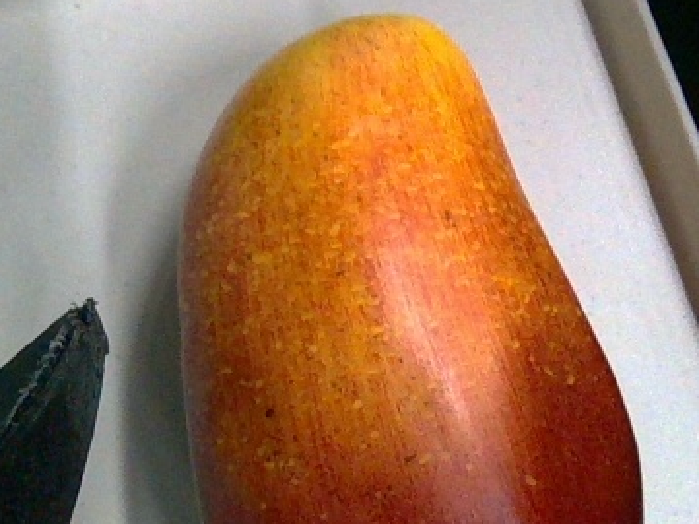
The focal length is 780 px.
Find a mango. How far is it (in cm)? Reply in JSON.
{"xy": [406, 307], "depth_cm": 9.7}
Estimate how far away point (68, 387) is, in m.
0.089
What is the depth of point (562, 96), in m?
0.165
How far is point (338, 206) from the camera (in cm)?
10.4
